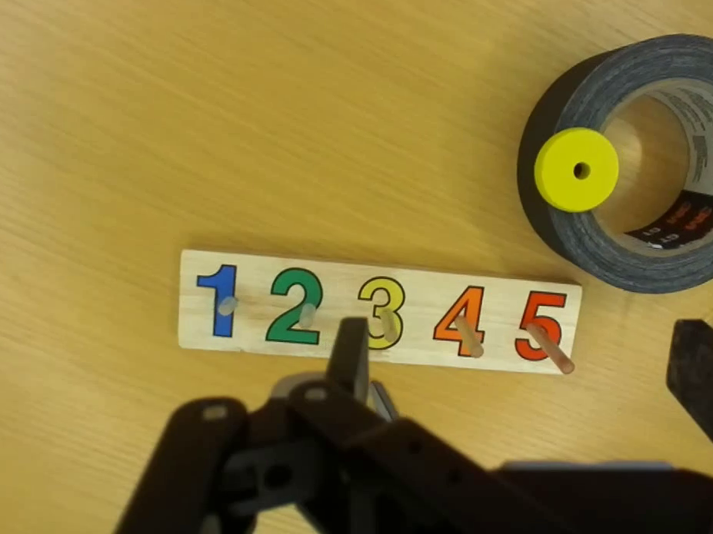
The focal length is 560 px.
Seen from the camera, the black tape roll at column 684, row 70 lies at a depth of 10.0 in.
The true width of the numbered wooden peg board at column 274, row 285 is 2.1 in.
Edge to edge, the yellow disc at column 578, row 154 spans 1.4 in.
Physically, the numbered wooden peg board at column 274, row 285 is about 8.5 in in length.
